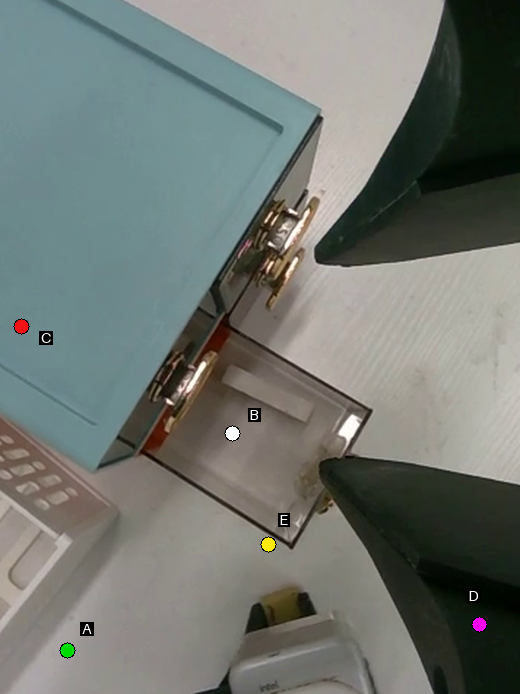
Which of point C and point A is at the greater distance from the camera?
point A
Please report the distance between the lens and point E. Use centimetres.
34.7 cm
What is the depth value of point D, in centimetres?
6.3 cm
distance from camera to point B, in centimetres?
35.4 cm
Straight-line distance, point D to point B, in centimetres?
29.4 cm
